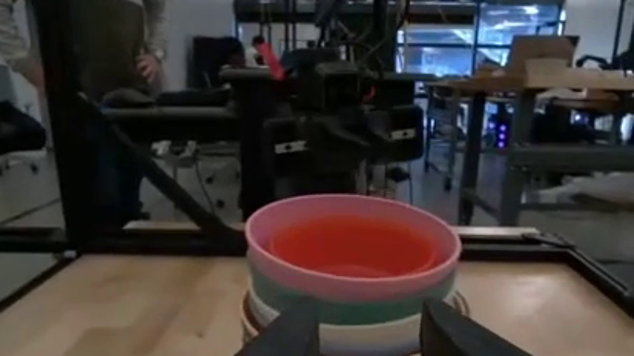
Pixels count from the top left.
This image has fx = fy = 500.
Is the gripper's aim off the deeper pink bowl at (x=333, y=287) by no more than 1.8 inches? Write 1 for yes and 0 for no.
0
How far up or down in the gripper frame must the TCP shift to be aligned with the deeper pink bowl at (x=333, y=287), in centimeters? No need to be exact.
down: 7
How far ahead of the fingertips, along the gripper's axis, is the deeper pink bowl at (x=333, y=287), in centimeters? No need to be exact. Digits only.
16
